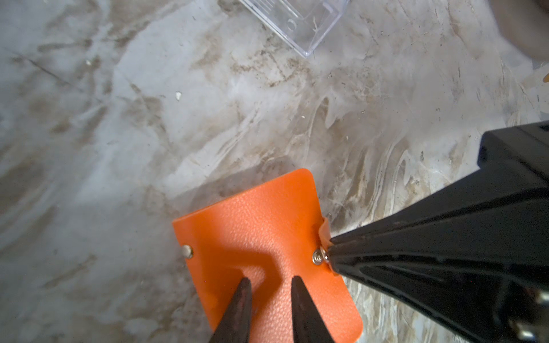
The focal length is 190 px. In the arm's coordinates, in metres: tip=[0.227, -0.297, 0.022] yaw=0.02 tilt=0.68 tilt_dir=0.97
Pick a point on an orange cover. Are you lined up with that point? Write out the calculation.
Orange cover: pixel (252, 236)
Going straight down, the gripper lands at: (264, 286)
Gap right in the image ≈ -0.006 m
Gap up in the image ≈ 0.025 m
Image right, in the arm's axes = (cos(yaw), sin(yaw)) = (cos(0.02), sin(0.02)) = (1.000, 0.020)
Image up, in the arm's axes = (-sin(yaw), cos(yaw)) = (-0.020, 1.000)
Move = gap right * image right + gap up * image up = -0.006 * (1.000, 0.020) + 0.025 * (-0.020, 1.000) = (-0.007, 0.025) m
Target = tip + move = (0.227, -0.297) + (-0.007, 0.025) = (0.220, -0.272) m
Length of the move = sqrt((-0.007)^2 + 0.025^2) = 0.026 m
Lined up (within 0.02 m)? 0.026 >= 0.02, so no
